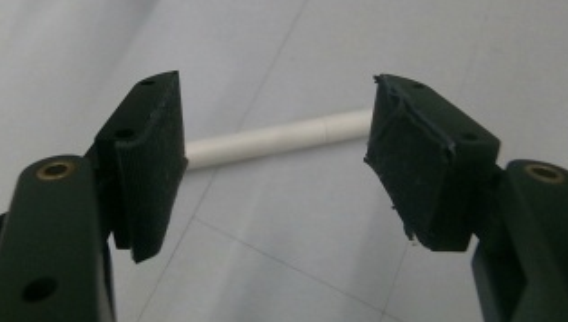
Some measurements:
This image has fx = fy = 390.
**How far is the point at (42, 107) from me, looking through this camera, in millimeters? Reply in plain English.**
The camera sees the point at (42, 107) at a depth of 188 mm.

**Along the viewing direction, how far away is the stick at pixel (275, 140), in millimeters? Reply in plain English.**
The camera sees the stick at pixel (275, 140) at a depth of 187 mm.

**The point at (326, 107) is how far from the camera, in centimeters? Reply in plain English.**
The point at (326, 107) appears at a camera distance of 19.4 cm.

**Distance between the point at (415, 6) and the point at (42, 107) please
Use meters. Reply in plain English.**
The Euclidean distance from the point at (415, 6) to the point at (42, 107) measures 0.202 m.

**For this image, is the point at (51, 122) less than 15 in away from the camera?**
Yes

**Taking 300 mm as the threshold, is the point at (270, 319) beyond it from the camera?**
No

